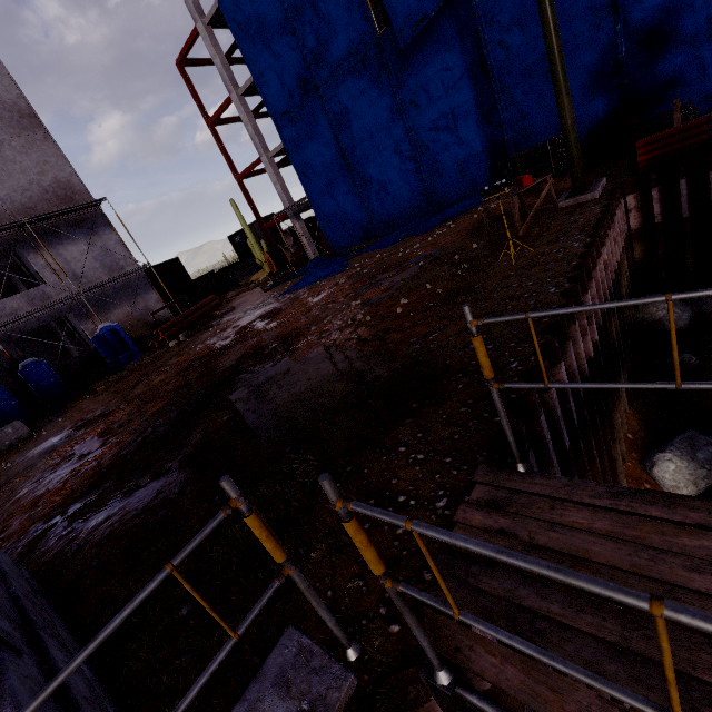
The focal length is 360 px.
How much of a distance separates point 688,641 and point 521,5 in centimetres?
1798

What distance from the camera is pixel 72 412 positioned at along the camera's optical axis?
13750 millimetres

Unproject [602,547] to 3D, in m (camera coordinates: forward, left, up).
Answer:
(2.03, -1.41, -1.09)

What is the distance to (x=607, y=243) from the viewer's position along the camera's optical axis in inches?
279

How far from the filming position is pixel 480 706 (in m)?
1.74

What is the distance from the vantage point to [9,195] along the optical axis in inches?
721

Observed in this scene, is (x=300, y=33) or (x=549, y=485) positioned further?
(x=300, y=33)

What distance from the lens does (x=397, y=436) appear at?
12.6 ft

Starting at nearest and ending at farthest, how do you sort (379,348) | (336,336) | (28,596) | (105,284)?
(28,596) < (379,348) < (336,336) < (105,284)

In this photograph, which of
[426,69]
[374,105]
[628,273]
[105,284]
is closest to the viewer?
[628,273]

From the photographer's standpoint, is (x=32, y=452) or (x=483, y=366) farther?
(x=32, y=452)

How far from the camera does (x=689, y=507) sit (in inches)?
79.4

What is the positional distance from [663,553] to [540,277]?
16.2 feet

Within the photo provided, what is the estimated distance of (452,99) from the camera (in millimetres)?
15211

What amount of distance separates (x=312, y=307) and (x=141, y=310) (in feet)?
52.5

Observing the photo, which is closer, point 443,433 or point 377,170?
point 443,433

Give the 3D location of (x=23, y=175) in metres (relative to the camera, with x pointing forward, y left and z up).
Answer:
(18.75, 17.49, 9.52)

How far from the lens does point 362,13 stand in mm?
15391

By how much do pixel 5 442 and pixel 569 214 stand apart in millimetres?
18789

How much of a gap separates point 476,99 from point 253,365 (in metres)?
14.5

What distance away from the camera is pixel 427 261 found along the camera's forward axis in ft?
34.0

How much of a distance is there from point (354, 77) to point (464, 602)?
68.8 feet

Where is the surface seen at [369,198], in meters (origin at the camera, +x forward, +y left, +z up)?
(20.03, -0.78, 8.86)
